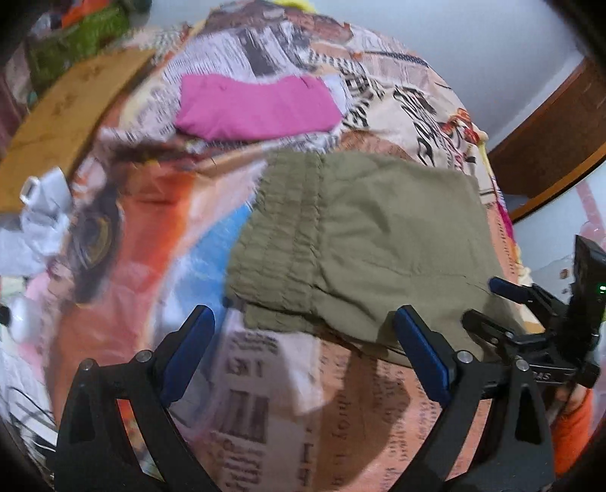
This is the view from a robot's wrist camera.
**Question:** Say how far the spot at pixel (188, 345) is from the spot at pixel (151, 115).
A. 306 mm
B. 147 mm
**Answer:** A.

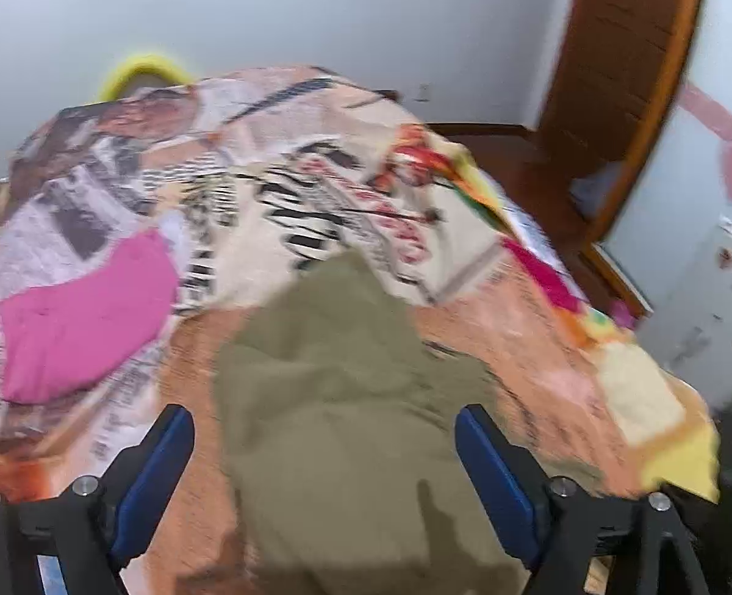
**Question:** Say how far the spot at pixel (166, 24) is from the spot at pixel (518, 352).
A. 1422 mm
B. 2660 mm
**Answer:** A.

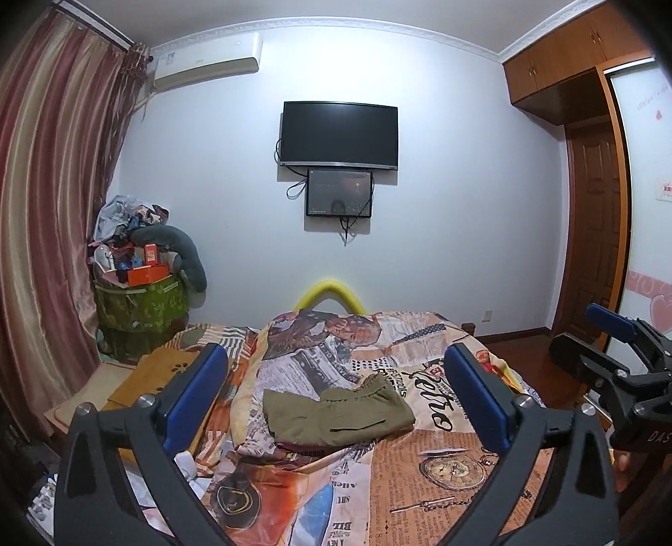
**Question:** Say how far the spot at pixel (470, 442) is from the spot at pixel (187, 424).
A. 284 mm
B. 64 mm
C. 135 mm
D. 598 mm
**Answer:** D.

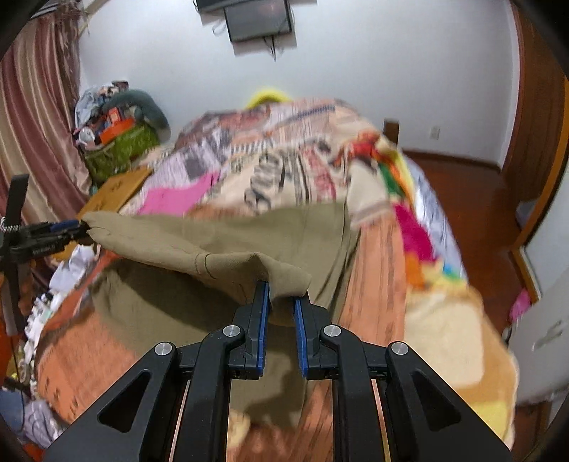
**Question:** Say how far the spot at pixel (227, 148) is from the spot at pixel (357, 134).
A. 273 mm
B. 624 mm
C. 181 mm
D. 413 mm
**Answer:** D.

